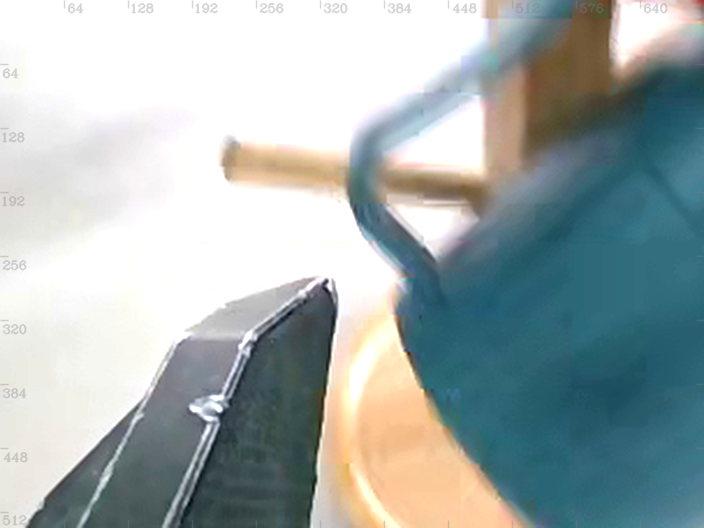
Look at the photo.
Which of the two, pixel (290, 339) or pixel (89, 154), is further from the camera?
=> pixel (89, 154)
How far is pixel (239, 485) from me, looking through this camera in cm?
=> about 7.5 cm
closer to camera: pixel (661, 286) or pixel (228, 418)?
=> pixel (228, 418)
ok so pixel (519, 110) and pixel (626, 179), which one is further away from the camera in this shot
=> pixel (519, 110)
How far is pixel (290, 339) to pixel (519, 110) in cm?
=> about 10.6 cm
